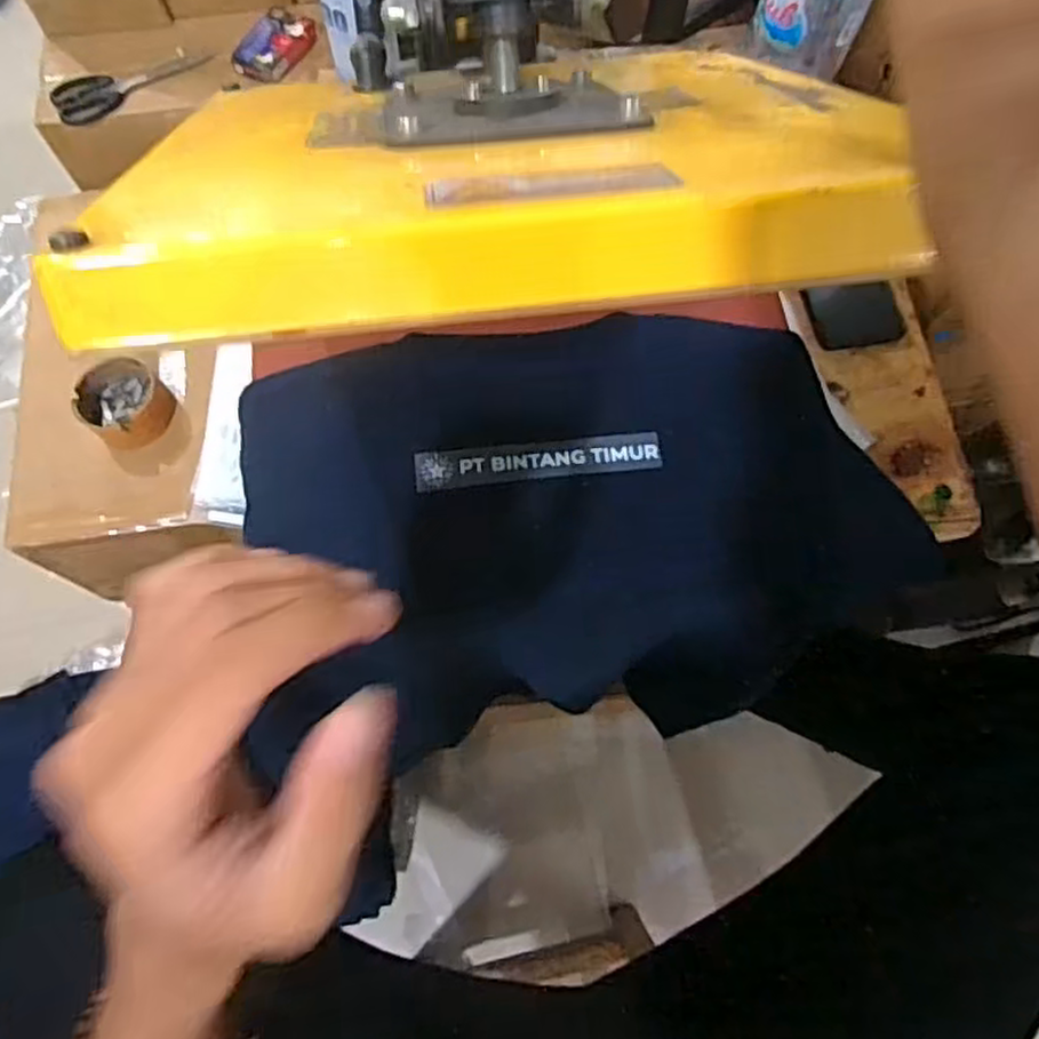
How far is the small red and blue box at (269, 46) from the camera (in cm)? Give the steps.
Endpoints: (303, 15), (248, 80)
Physical size ≈ 10.1 cm
Size in pixels = sqrt((303 - 248)^2 + (80 - 15)^2) = 85 px
Focal length ≈ 800 px
Depth = focal length * physical size / size in pixels = 800 * 10.1 / 85 = 95.1 cm
